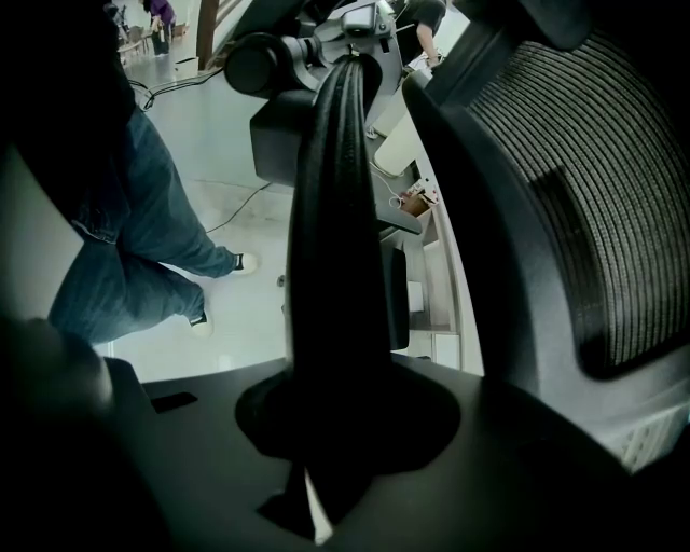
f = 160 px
more distant: the point at (218, 181) or the point at (237, 137): The point at (218, 181)
the point at (256, 350) z distance from camera: 81.8 cm
farthest of the point at (445, 220) and the point at (415, 179): The point at (415, 179)
range to the point at (416, 299): 104.8 cm
the point at (216, 238) camera distance: 84.9 cm
the point at (216, 238) distance from the point at (256, 350): 72.9 cm
distance from the point at (218, 181) to the point at (237, 137): 31.1 cm
